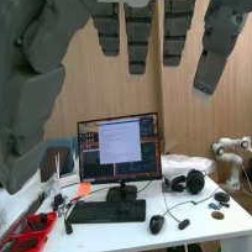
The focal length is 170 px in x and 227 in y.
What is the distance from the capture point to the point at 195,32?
7.999 feet

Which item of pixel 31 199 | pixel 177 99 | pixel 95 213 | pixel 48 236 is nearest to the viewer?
pixel 48 236

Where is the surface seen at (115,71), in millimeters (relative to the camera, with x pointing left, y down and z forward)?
(165, -652, 2655)

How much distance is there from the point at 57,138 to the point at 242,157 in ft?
9.700

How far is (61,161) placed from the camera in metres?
2.295

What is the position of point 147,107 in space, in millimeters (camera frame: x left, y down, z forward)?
(-345, -217, 2705)

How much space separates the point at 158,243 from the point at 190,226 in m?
0.176

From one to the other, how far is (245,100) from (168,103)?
1.227 meters

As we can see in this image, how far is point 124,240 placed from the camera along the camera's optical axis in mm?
771

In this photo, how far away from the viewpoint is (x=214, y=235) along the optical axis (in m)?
0.732

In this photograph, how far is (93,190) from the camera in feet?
3.973

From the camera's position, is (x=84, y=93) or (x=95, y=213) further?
(x=84, y=93)

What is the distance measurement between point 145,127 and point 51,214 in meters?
0.667

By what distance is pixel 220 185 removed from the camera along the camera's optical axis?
2461 millimetres

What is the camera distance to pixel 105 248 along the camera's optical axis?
2.422 ft

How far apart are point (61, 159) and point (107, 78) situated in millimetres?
1147

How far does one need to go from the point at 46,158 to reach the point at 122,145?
5.439 feet

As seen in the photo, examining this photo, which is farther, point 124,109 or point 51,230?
point 124,109

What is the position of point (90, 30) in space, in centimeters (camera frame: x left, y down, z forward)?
(54.7, -112.2, 260.6)

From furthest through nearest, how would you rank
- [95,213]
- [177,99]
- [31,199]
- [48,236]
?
[177,99], [31,199], [95,213], [48,236]

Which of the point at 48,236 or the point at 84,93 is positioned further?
the point at 84,93

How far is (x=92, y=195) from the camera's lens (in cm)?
115.0

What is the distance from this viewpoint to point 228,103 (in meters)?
2.567
